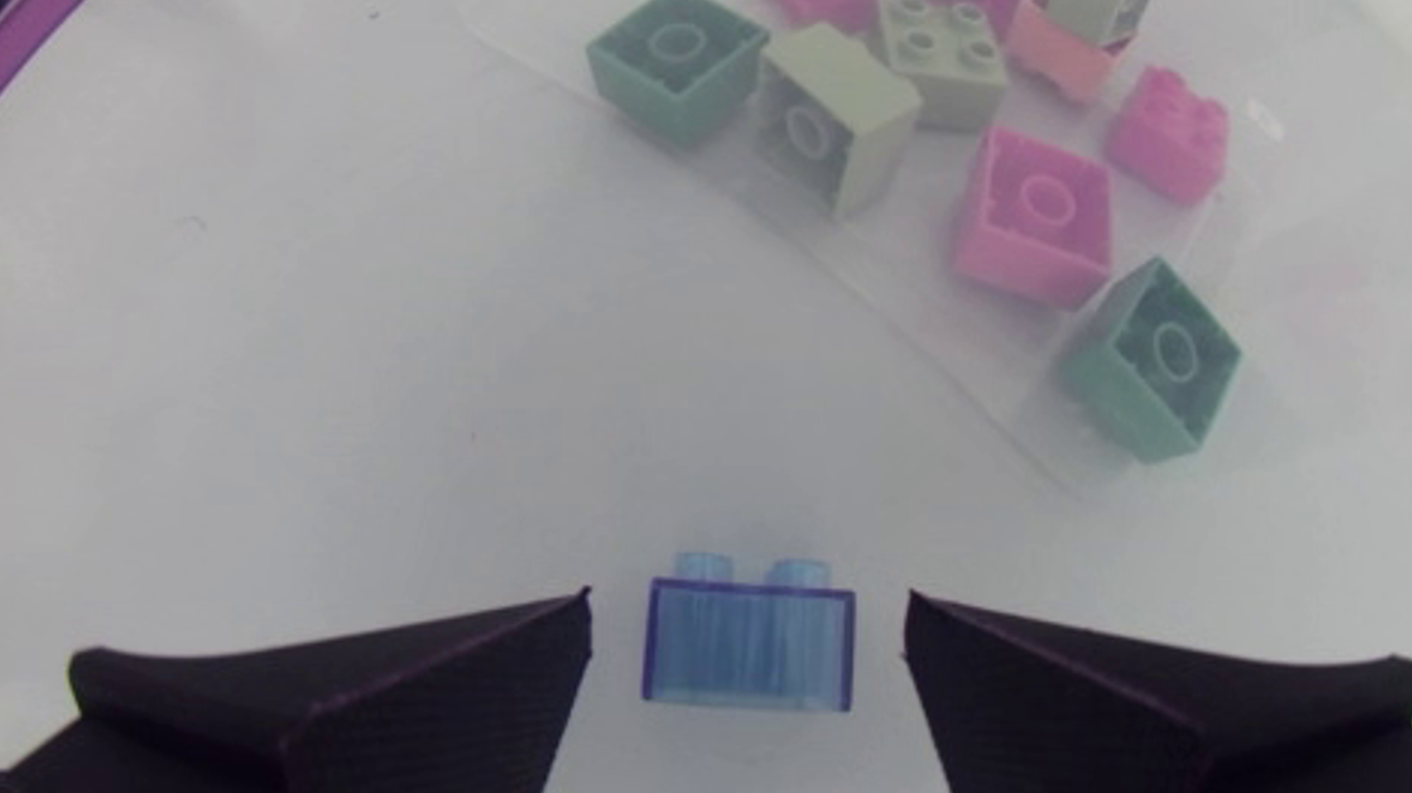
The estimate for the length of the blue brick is 32 millimetres.
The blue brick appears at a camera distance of 100 millimetres.
